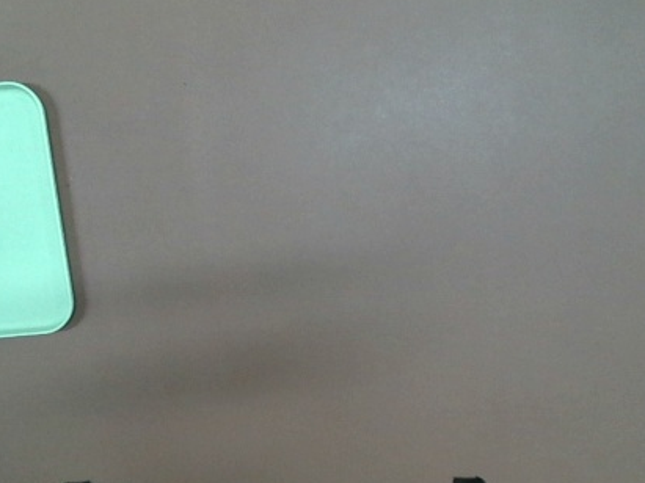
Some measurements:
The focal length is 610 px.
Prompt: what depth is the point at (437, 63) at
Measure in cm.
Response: about 62 cm

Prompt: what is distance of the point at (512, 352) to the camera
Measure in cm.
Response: about 65 cm

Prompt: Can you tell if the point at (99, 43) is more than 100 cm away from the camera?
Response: no

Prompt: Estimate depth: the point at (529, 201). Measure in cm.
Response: about 63 cm

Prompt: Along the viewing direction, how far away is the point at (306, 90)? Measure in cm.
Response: about 62 cm

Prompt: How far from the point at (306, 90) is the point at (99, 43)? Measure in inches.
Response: about 9 in

